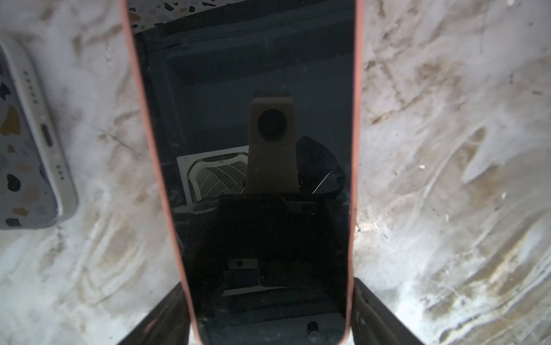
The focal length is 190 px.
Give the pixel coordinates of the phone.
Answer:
[247, 134]

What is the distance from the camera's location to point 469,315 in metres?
0.101

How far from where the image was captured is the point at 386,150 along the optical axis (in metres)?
0.080

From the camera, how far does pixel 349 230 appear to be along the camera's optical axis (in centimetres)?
8.4

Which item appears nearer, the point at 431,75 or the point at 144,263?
the point at 431,75

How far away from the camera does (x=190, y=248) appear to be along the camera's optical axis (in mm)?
80

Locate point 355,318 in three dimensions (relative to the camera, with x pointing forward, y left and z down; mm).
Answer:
(84, -37, 56)

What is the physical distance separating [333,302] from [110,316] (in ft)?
0.378

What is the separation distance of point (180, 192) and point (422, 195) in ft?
0.338

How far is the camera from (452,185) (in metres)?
0.084

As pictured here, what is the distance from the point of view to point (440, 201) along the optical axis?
8.6 centimetres

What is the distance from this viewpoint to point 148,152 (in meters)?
0.081

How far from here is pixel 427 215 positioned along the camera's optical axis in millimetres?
87

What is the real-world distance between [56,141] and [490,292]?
0.692 ft

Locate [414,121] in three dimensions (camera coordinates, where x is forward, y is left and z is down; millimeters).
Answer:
(78, -57, -22)

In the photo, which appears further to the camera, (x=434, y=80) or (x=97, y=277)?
(x=97, y=277)

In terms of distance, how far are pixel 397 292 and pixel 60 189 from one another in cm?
16.0
